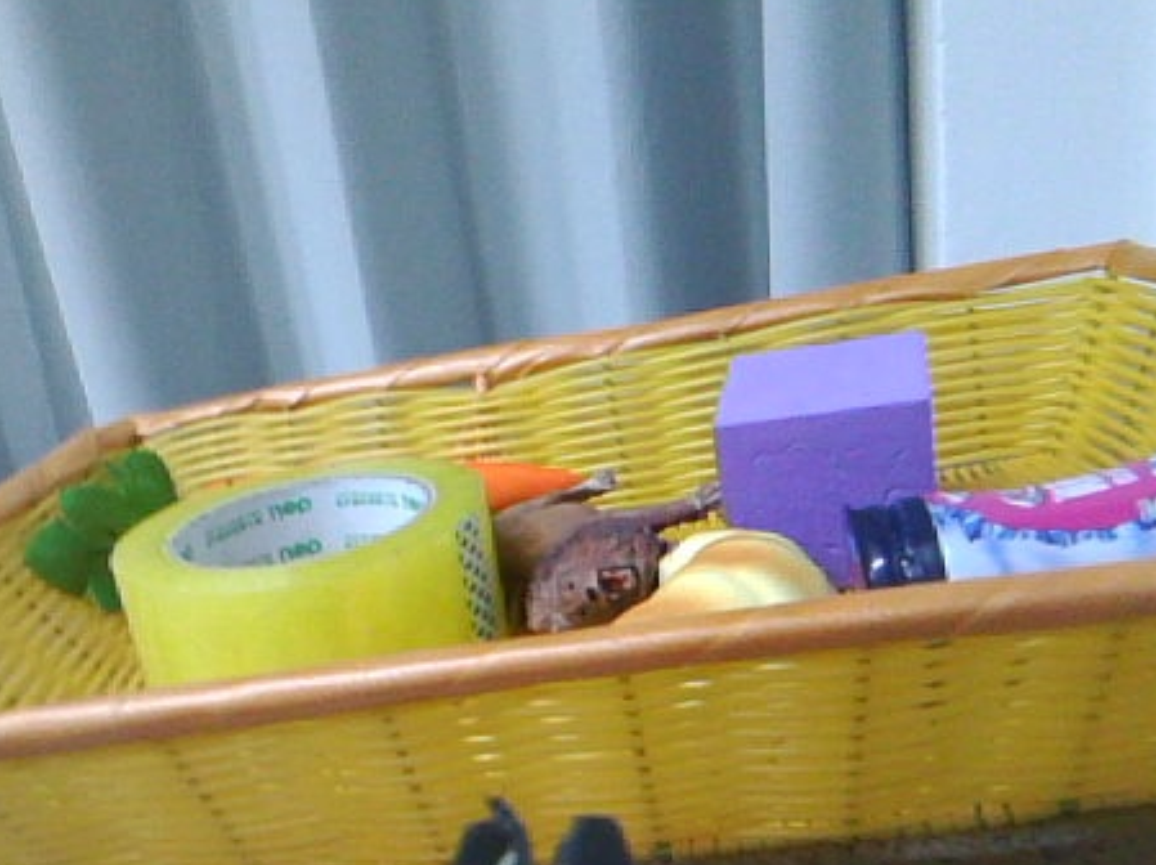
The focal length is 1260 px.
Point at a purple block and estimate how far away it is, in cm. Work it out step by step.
Location: (820, 426)
Opposite edges: (722, 477), (932, 451)
Apparent size = √((932 − 722)² + (477 − 451)²) = 212 px
Real size ≈ 5.8 cm
Distance = focal length × real size / apparent size = 1260 × 5.8 / 212 = 34.5 cm
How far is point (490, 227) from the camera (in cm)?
67.5
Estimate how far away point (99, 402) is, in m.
0.684
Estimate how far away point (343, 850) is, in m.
0.272
